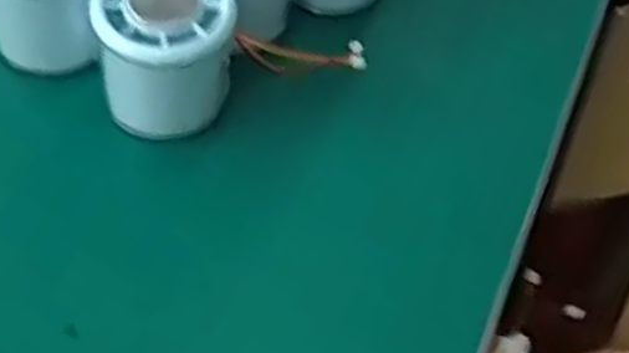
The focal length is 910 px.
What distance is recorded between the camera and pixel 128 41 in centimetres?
34.9

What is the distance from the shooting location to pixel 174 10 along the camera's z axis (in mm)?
357

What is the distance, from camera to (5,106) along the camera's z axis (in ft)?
1.301

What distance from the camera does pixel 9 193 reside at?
0.396 metres

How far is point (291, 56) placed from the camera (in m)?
0.399

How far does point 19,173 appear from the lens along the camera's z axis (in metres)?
0.398

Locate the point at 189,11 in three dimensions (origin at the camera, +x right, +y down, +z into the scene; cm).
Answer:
(-5.0, -6.5, 35.9)

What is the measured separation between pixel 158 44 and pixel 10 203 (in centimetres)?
10.8

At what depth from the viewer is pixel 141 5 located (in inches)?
13.97

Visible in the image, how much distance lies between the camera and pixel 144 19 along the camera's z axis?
0.353m

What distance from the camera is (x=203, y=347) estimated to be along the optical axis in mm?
416

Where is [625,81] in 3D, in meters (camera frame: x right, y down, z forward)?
(0.201, -0.062, 0.617)

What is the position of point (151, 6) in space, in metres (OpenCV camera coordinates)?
(-0.064, -0.067, 0.355)
